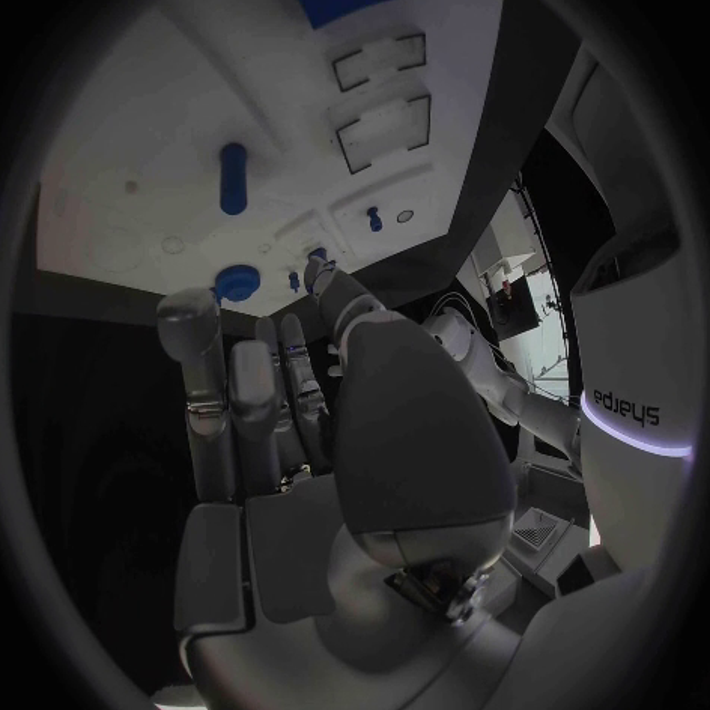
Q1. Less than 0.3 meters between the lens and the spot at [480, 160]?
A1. yes

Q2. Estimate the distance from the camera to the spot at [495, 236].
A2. around 1.203 meters

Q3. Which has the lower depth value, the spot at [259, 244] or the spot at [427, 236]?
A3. the spot at [259, 244]

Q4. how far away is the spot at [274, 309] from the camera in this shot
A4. around 0.368 meters

